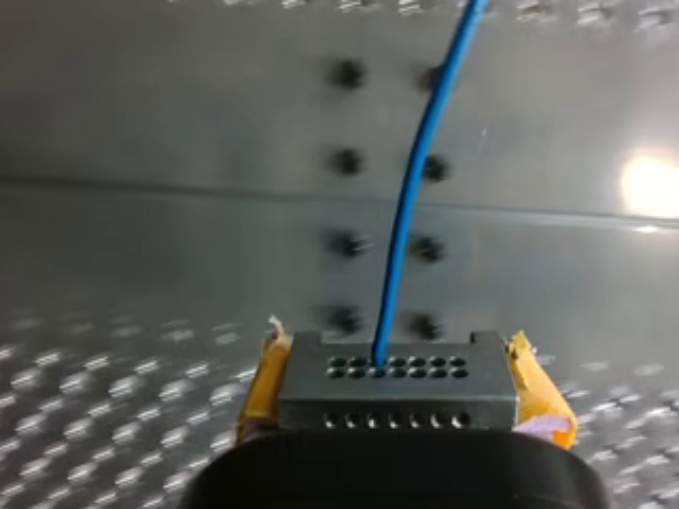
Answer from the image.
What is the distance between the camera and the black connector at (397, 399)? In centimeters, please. 10.6 centimeters
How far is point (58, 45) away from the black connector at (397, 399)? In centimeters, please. 19.5 centimeters
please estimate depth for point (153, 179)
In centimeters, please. 24.1 centimeters
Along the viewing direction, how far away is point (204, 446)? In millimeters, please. 259 millimeters
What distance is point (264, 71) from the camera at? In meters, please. 0.229 meters
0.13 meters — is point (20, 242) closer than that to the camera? no
